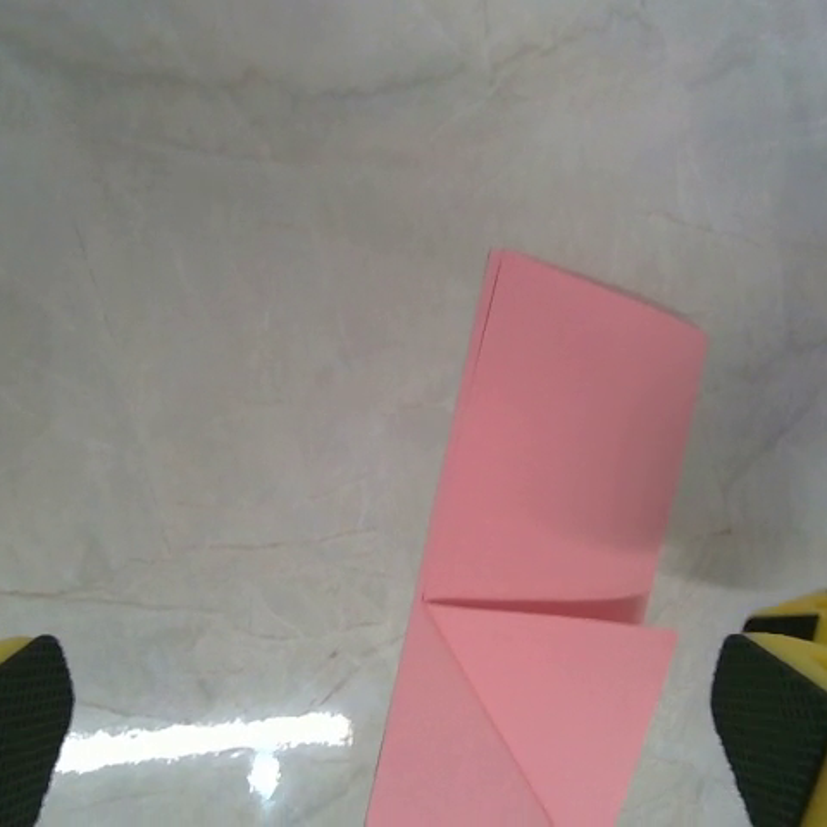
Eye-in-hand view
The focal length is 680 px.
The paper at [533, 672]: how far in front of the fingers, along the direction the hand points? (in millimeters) Roughly 89 millimetres.
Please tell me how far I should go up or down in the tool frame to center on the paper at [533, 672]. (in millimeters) It's 96 millimetres down in the gripper's frame.
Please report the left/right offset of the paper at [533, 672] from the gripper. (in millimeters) Maybe 47 millimetres to the right.
